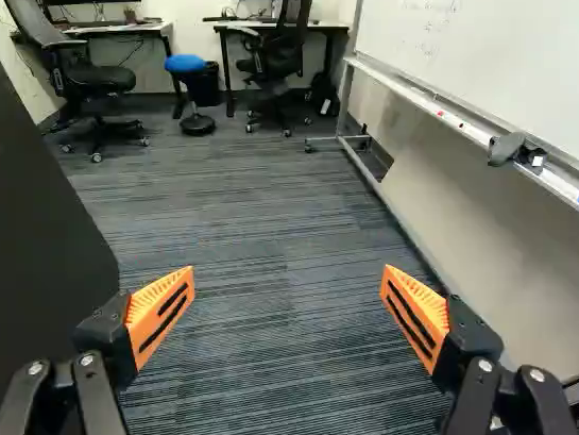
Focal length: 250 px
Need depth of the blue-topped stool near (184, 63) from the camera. 188.2 centimetres
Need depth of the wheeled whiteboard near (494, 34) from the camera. 75.3 centimetres
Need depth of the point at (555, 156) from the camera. 64.5 centimetres
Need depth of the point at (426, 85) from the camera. 103.4 centimetres
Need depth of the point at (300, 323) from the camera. 101.5 centimetres
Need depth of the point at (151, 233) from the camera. 133.9 centimetres
